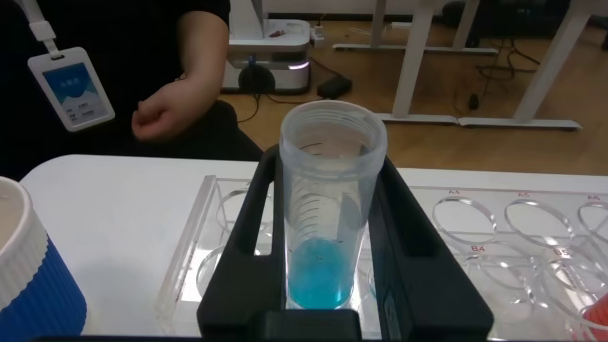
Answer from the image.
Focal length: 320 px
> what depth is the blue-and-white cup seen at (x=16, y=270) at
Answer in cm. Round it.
That's 12 centimetres.
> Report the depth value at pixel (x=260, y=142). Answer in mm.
About 1494 millimetres from the camera.
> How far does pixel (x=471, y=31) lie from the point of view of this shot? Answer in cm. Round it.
It's about 241 centimetres away.
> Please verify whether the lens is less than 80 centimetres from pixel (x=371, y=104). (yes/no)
no
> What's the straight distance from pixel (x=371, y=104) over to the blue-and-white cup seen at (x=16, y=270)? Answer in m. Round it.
They're about 1.77 metres apart.
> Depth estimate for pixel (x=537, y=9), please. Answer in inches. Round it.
About 101 inches.
